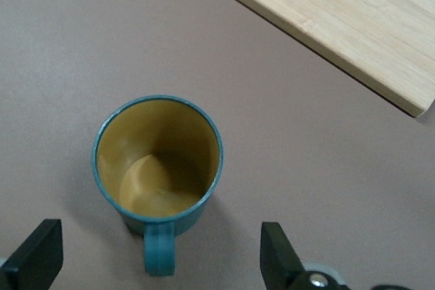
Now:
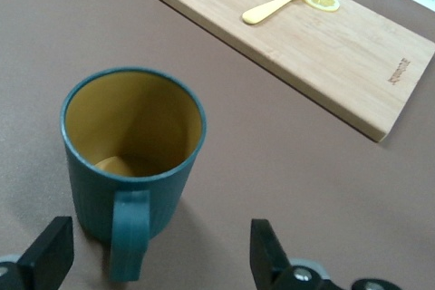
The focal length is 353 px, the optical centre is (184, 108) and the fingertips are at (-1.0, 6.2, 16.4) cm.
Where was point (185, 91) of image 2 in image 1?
[201, 114]
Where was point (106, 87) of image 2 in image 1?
[132, 114]
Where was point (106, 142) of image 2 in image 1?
[139, 147]
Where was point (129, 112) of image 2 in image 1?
[156, 125]
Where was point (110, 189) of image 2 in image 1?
[140, 221]
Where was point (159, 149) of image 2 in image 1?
[187, 150]
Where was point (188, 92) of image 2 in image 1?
[203, 116]
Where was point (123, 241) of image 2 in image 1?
[153, 263]
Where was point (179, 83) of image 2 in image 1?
[196, 108]
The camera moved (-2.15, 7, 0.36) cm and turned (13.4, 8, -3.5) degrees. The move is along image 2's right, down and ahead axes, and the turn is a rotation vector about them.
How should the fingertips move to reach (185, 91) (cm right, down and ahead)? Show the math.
Match in image 1: (201, 114)
Lens distortion: small
Corrected for the turn = (201, 114) rotated by (-13.4, -8, 3.5) degrees = (148, 198)
Shift in y = 198 - 91 = 107 px
Pixels from centre = 198 - 108 = 90 px
Depth = (focal length * move down - pixels from centre * move ahead) / shift = (353 * 7 - 90 * 0.36) / 107 = (2471 - 32.4) / 107 = 2438.6 / 107 = 22.8 cm
Right of the camera = (x - centre x) * depth / focal length = (185 - 184) * 22.8 / 353 = 0.1 cm
Down from the camera = (y - centre y) * depth / focal length = (91 - 108) * 22.8 / 353 = -1.1 cm
From the fingertips = (right, down, depth) - fingertips = (0.1, -1.1, 22.8) - (-1.0, 6.2, 16.4) = (1.1, -7.3, 6.4) cm
Between the fingers? no
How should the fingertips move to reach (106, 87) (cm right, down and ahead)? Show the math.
Match in image 1: (132, 114)
Lens distortion: small
Corrected for the turn = (132, 114) rotated by (-13.4, -8, 3.5) degrees = (75, 195)
Shift in y = 195 - 87 = 108 px
Pixels from centre = 195 - 108 = 87 px
Depth = (focal length * move down - pixels from centre * move ahead) / shift = (353 * 7 - 87 * 0.36) / 108 = (2471 - 31.32) / 108 = 2439.68 / 108 = 22.6 cm
Right of the camera = (x - centre x) * depth / focal length = (106 - 184) * 22.6 / 353 = -5.0 cm
Down from the camera = (y - centre y) * depth / focal length = (87 - 108) * 22.6 / 353 = -1.3 cm
From the fingertips = (right, down, depth) - fingertips = (-5.0, -1.3, 22.6) - (-1.0, 6.2, 16.4) = (-4.0, -7.5, 6.2) cm
Between the fingers? no
